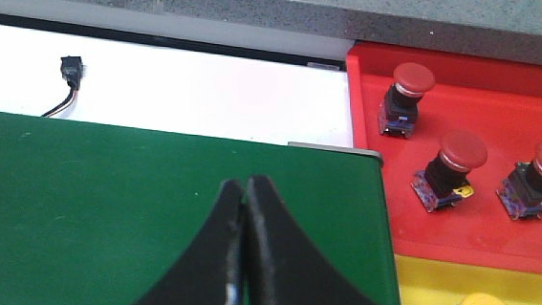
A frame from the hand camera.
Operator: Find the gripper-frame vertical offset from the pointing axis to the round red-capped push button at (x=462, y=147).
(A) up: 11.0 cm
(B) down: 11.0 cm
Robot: B
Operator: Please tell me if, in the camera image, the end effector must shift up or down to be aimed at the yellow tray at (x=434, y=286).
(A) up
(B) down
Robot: B
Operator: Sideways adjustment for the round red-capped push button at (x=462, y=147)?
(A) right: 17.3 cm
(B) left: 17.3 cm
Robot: A
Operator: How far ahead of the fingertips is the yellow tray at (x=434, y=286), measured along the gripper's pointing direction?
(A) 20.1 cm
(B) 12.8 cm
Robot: A
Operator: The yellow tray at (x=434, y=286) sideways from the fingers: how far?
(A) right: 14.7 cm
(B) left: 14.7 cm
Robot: A
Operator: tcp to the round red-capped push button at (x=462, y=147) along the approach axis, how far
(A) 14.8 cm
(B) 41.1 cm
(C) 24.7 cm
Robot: C
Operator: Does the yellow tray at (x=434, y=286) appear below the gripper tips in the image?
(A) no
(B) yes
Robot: B
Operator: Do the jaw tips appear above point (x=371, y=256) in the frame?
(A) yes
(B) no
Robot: A
